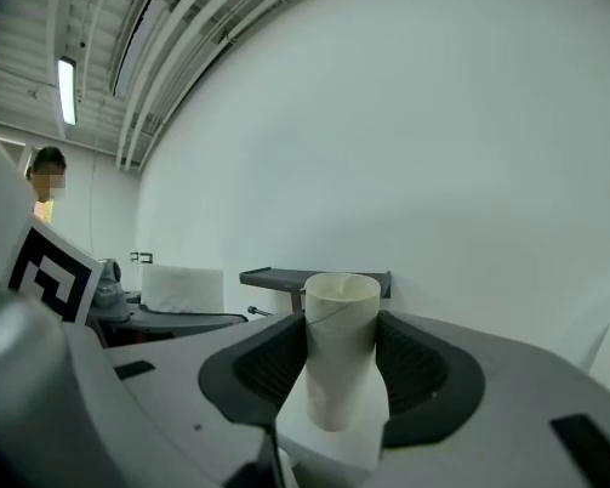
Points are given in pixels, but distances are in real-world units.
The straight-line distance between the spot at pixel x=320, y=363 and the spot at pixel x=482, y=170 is 33.0 centimetres.
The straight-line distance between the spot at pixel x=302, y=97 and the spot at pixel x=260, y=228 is 38.6 centimetres.
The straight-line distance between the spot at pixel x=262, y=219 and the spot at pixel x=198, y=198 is 49.8 centimetres.
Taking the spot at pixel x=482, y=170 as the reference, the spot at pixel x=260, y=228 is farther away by 30.7 centimetres.
